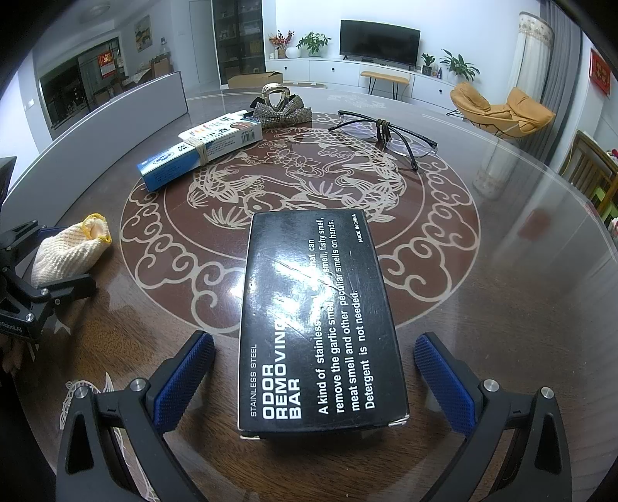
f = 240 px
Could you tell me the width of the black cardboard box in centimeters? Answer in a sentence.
From the image, the width of the black cardboard box is estimated at 6.6 centimeters.
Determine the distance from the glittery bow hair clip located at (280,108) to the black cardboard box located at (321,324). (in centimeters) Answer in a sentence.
The estimated distance from the black cardboard box to the glittery bow hair clip is 28.3 centimeters.
